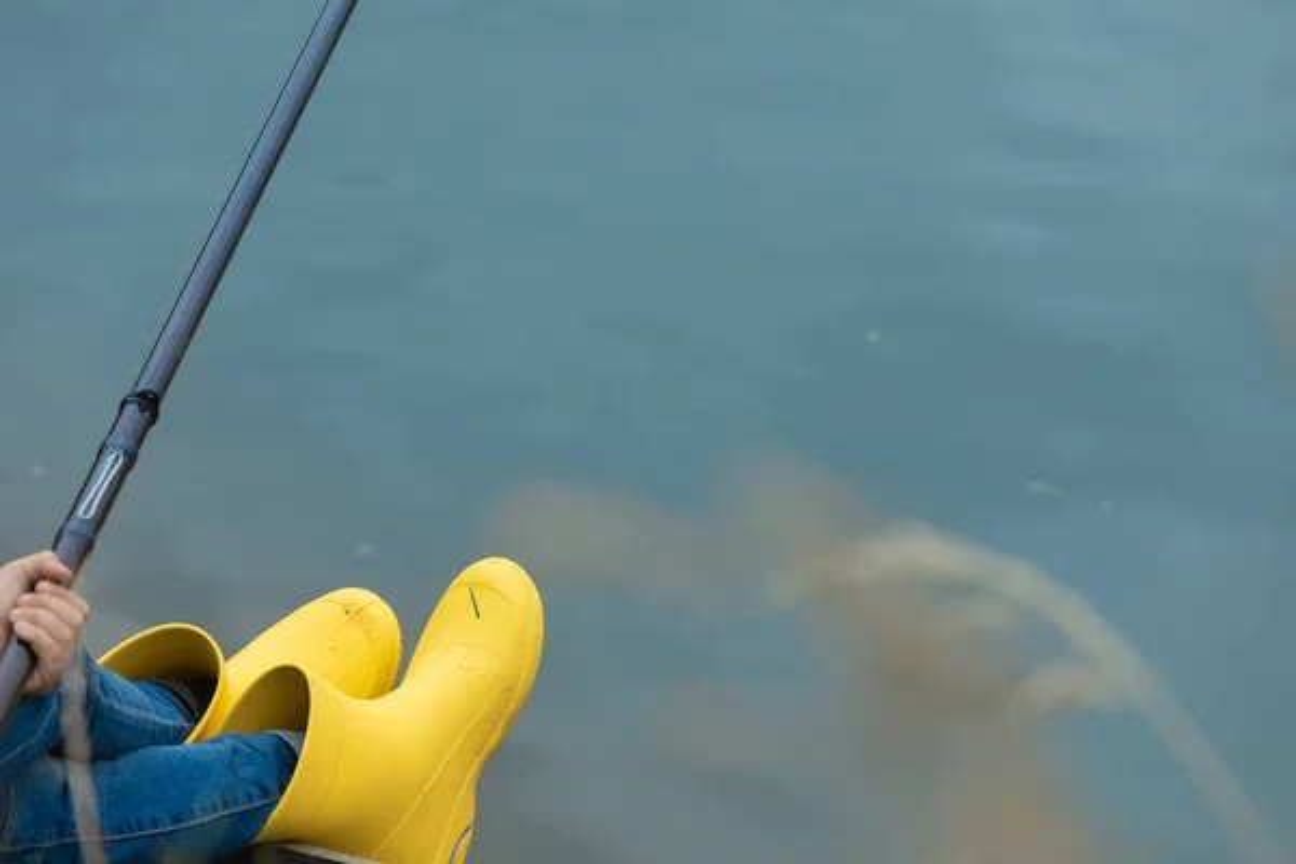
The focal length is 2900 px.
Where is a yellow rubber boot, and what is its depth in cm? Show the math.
Position in the image: (294, 640)
Edge pixels: (106, 668), (398, 638)
Apparent size = √((398 - 106)² + (668 - 638)²) = 294 px
Real size ≈ 20.0 cm
Distance from the camera = focal length × real size / apparent size = 2900 × 20.0 / 294 = 197.3 cm
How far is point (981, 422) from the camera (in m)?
2.295
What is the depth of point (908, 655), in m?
2.093
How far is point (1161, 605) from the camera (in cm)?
211.8
